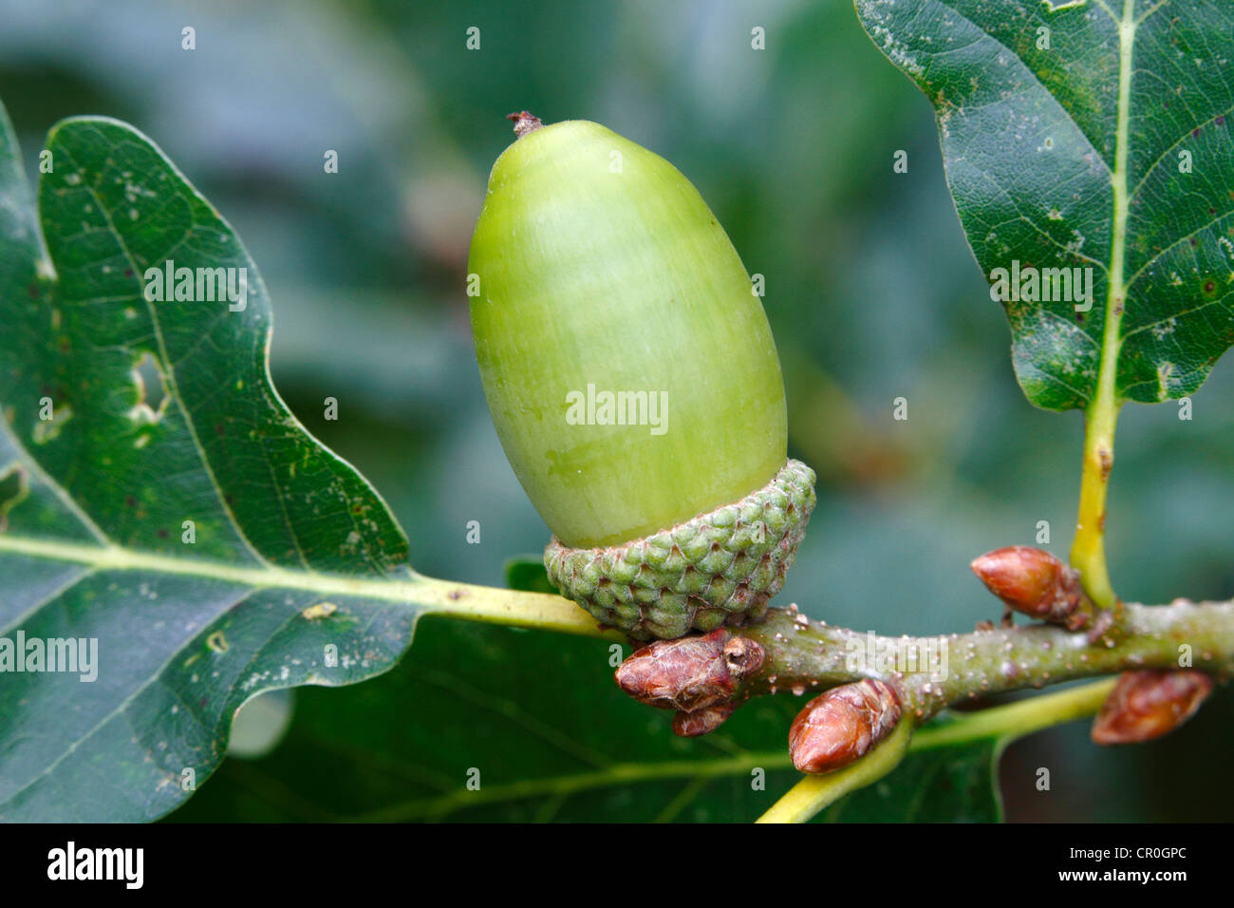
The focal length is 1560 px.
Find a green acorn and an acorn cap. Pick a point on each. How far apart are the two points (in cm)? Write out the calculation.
Green acorn: at (634, 383), depth ≈ 8.3 cm
Acorn cap: at (692, 563), depth ≈ 8.6 cm
Offset in the image plane ≈ 1.0 cm
Depth offset = 8.6 - 8.3 = 0.3 cm
Distance = sqrt(offset in the image plane^2 + depth offset^2) = sqrt(1.0^2 + 0.3^2) = 1.0 cm
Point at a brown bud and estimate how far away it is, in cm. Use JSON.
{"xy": [690, 671], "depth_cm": 8.6}
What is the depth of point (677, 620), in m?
0.088
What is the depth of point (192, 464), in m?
0.099
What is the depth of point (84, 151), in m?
0.094
